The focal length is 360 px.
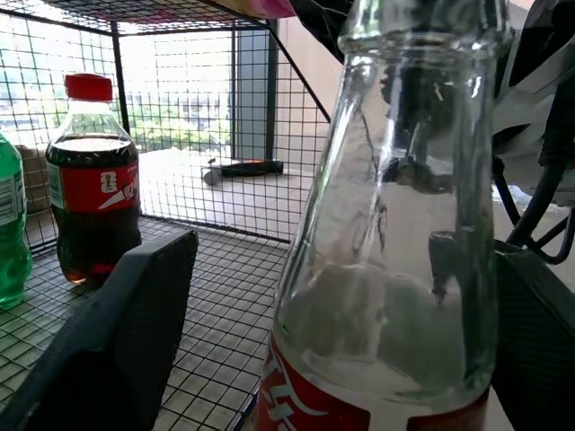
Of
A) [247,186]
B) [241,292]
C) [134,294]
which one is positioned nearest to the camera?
[134,294]

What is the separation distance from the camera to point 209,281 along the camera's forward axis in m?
0.30

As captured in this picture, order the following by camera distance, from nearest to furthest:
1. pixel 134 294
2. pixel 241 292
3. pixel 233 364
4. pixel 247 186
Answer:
pixel 134 294 → pixel 233 364 → pixel 241 292 → pixel 247 186

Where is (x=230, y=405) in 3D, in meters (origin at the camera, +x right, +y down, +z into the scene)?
(-0.030, 0.099, 0.183)

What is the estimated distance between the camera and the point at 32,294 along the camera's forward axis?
0.878 feet

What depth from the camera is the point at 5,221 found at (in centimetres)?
23.3

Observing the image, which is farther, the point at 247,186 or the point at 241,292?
the point at 247,186

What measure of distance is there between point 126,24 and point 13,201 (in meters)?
0.20

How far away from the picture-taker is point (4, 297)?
0.25m

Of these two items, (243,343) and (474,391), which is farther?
(243,343)

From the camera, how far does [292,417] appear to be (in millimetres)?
76

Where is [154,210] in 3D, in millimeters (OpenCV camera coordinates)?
(-170, -6, 448)

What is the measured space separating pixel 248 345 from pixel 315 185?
0.17m

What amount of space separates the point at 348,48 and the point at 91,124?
236mm

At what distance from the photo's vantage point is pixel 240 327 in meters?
0.24

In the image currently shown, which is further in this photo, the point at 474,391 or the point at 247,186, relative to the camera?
the point at 247,186

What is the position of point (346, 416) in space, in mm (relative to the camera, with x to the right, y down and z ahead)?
(11, 39, 68)

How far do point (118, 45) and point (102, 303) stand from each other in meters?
0.41

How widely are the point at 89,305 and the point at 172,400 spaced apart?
0.500 feet

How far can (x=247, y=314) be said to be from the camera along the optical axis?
25.8cm

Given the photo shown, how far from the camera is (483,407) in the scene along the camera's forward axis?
67mm

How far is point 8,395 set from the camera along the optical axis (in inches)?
7.17

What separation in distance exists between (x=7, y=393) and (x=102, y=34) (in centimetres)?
33.3
